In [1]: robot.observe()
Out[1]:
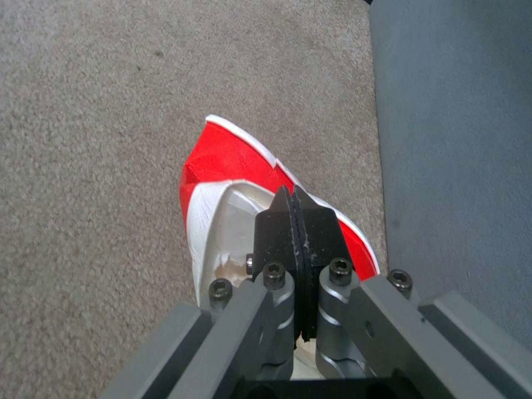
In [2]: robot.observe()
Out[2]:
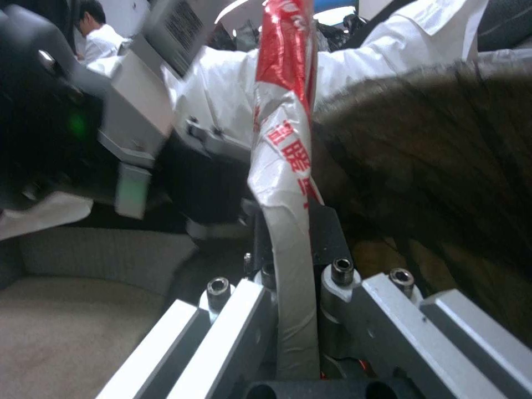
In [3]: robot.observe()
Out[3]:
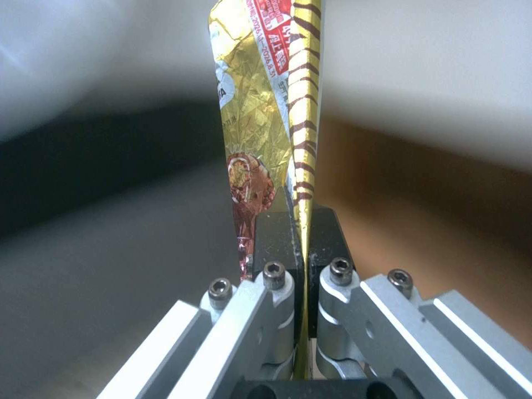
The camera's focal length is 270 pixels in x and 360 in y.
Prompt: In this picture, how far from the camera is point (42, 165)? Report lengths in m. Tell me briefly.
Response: Close to 0.265 m.

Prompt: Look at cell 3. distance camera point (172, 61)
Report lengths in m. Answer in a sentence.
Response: It's roughly 0.313 m from the lens.

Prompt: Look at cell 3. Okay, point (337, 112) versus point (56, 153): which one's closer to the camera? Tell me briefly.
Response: Going with point (56, 153).

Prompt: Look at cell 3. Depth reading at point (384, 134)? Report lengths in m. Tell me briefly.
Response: About 0.365 m from the camera.

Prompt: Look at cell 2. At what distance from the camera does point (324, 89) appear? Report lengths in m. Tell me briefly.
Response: Maybe 0.453 m.

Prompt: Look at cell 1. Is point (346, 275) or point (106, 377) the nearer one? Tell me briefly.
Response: Looks like point (346, 275).

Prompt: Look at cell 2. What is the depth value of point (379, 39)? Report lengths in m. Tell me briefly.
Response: Somewhere near 0.434 m.

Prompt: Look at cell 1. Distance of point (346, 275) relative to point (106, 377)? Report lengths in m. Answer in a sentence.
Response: It comes to 0.125 m.

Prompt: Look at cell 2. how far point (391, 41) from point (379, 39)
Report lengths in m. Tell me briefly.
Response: Straight line: 0.020 m.

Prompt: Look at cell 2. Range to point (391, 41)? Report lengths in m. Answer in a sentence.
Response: That's 0.421 m.

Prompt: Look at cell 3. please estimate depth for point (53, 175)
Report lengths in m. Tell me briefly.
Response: About 0.276 m.

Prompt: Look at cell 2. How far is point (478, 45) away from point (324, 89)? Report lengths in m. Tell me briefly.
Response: Roughly 0.281 m in a straight line.

